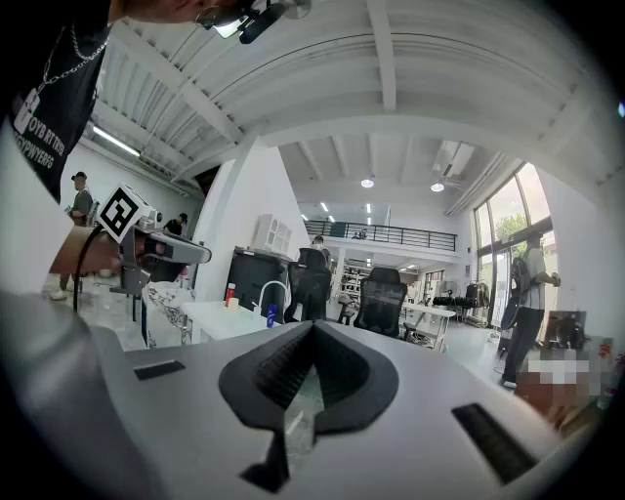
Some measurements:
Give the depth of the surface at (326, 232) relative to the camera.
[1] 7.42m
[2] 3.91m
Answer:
[1] 7.42m
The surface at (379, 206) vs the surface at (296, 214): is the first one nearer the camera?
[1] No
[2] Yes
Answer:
[1] No
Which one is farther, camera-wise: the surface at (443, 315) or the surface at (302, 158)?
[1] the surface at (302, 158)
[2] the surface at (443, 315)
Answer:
[1] the surface at (302, 158)
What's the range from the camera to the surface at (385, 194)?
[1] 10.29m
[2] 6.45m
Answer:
[2] 6.45m
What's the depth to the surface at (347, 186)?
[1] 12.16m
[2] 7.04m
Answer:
[2] 7.04m
